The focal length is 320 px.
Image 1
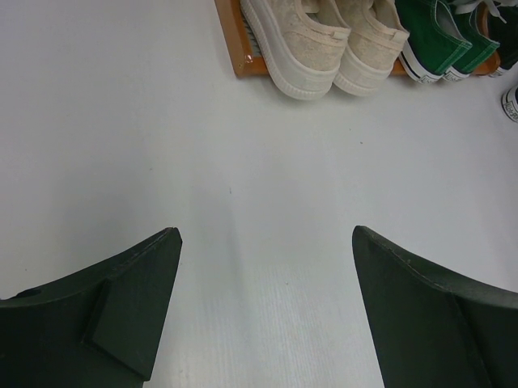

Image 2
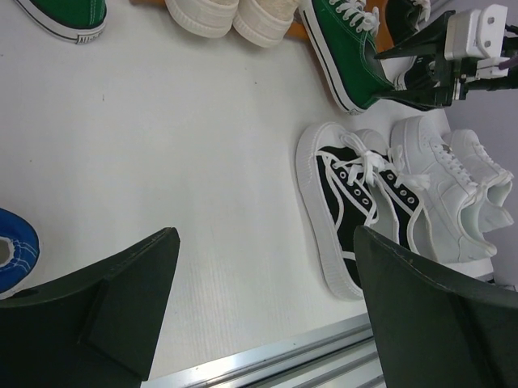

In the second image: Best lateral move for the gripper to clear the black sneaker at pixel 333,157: left.
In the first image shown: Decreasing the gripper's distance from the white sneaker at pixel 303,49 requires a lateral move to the right.
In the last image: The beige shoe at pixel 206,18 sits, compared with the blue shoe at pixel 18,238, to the right in the photo.
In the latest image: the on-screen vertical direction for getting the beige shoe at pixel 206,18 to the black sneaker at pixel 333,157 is down
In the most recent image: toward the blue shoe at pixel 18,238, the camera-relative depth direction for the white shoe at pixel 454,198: closer
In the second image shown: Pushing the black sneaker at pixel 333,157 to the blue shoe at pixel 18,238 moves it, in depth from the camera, closer
